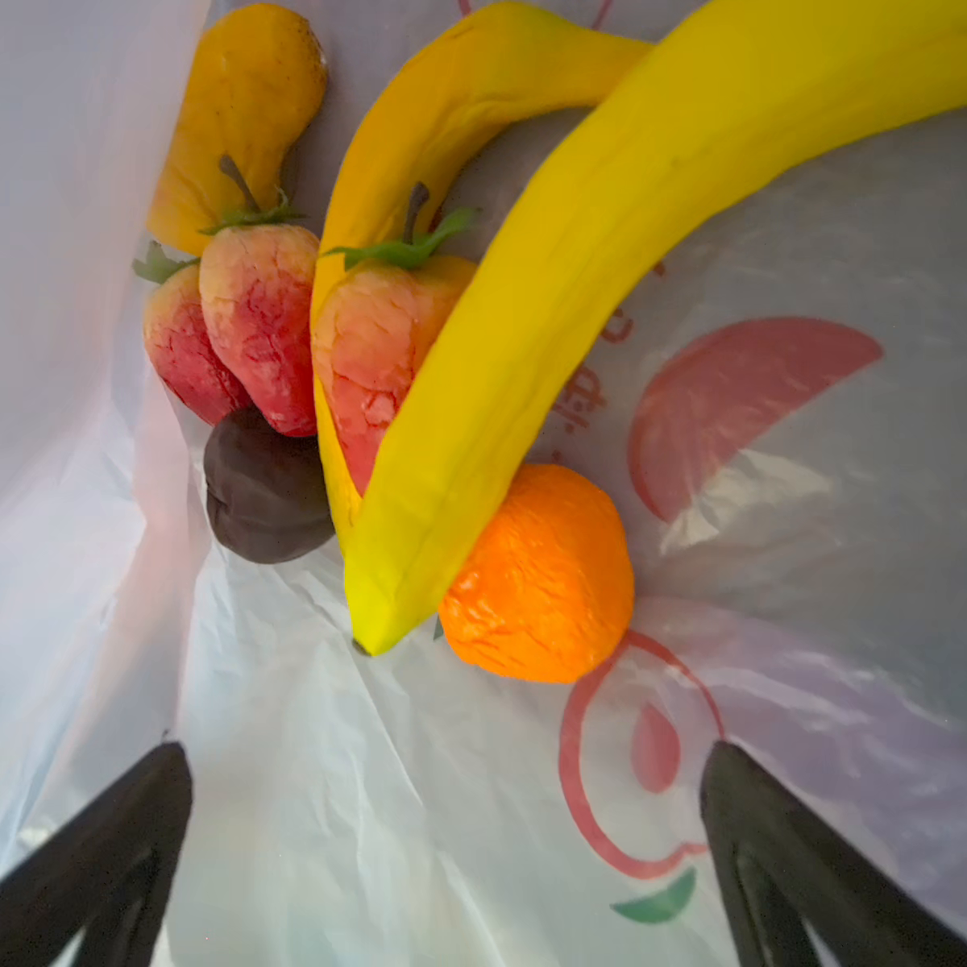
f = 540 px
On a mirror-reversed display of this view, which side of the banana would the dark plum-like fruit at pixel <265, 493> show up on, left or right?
right
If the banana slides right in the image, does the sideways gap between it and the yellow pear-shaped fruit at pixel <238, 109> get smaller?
no
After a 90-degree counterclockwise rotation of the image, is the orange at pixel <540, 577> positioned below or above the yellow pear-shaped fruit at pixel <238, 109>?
above
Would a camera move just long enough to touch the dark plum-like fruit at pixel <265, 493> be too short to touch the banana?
no
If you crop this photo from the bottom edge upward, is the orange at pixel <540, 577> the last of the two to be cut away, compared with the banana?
no
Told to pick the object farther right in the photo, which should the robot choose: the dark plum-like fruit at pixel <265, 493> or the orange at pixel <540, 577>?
the orange
